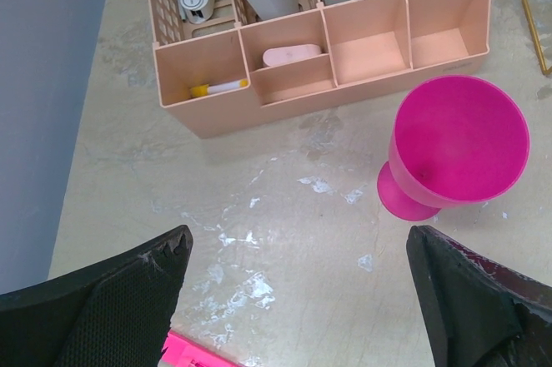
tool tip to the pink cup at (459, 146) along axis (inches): 5.2
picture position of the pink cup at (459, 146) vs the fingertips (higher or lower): higher
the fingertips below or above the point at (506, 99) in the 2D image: below
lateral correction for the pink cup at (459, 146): right
